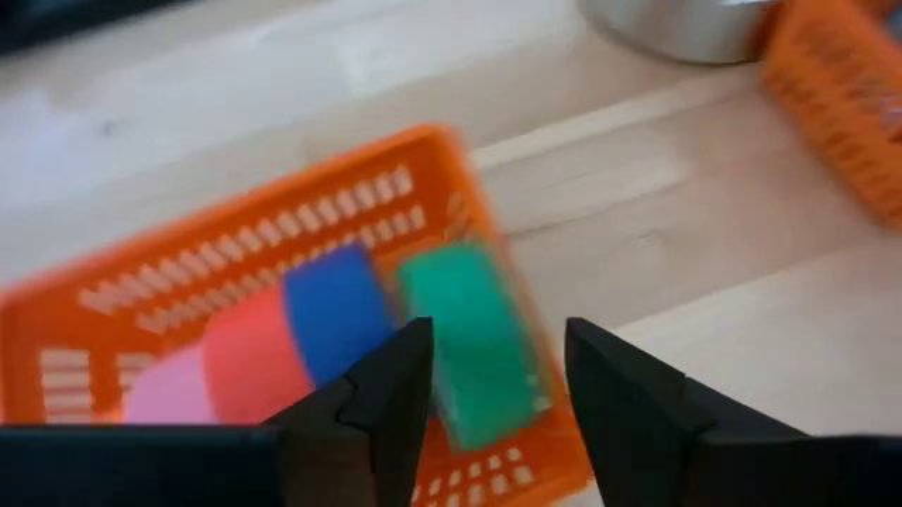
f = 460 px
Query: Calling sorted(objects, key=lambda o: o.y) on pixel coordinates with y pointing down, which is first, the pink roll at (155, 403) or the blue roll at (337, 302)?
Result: the blue roll
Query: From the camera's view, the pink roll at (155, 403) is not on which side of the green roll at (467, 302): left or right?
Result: right
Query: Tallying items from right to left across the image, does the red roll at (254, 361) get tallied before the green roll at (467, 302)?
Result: no
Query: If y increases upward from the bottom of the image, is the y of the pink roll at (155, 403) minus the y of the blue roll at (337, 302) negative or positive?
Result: negative
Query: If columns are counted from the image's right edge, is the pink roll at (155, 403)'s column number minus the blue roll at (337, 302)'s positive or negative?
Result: positive
